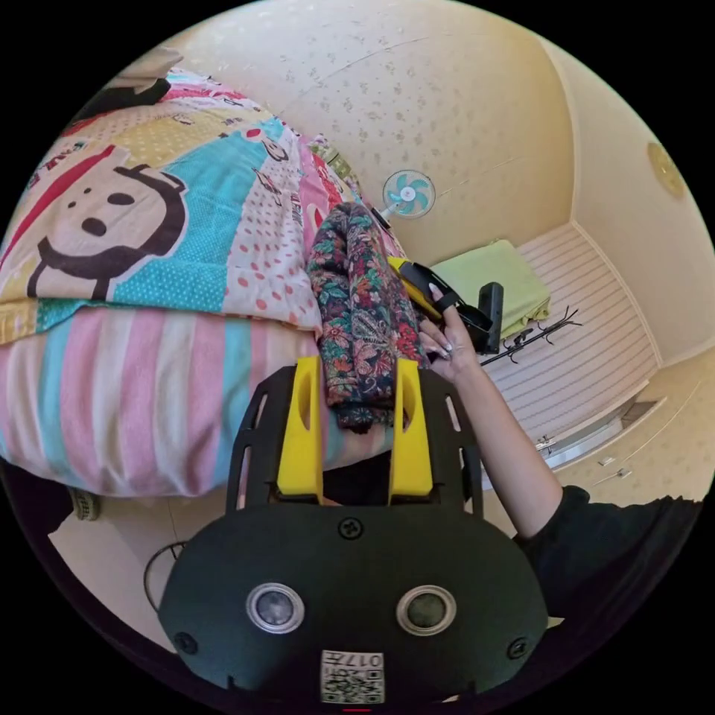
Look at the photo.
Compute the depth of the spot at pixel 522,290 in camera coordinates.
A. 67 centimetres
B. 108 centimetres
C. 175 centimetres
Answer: C. 175 centimetres
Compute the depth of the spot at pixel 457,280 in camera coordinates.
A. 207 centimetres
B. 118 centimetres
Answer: A. 207 centimetres
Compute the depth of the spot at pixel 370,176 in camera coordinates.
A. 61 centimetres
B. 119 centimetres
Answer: B. 119 centimetres
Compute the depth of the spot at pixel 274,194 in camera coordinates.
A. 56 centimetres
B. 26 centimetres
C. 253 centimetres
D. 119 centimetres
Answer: B. 26 centimetres
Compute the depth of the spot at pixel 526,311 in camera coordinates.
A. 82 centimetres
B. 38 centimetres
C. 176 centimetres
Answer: C. 176 centimetres
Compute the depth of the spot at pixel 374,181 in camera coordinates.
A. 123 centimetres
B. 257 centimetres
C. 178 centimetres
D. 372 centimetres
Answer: A. 123 centimetres
